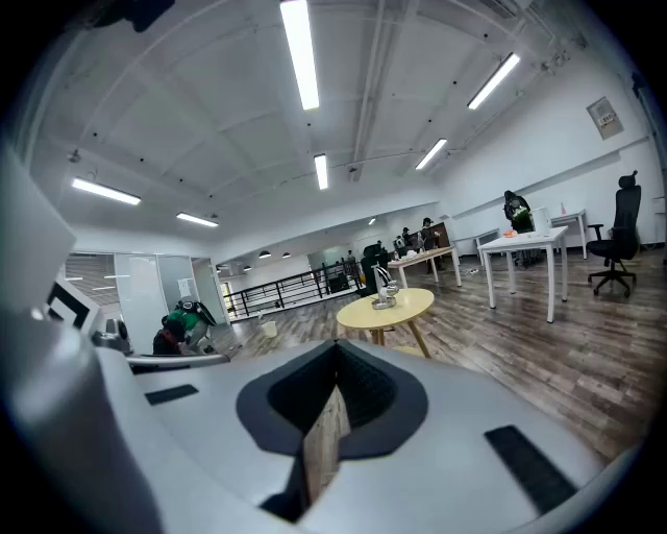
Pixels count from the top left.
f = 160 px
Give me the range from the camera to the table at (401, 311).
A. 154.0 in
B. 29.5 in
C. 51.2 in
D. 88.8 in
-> B.
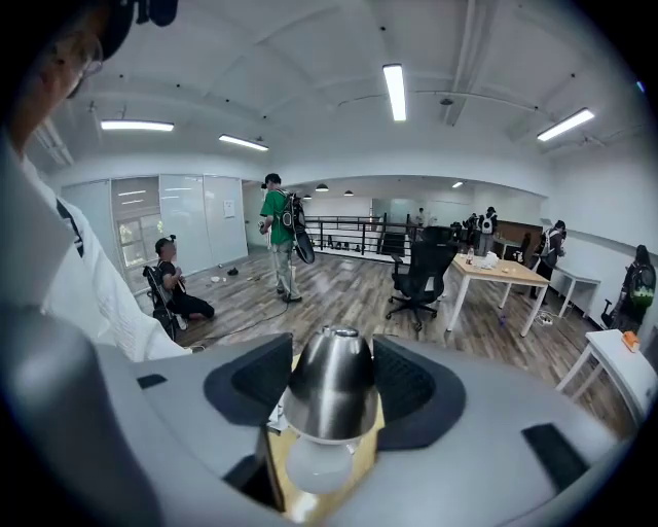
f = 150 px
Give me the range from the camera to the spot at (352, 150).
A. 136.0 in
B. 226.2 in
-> A.
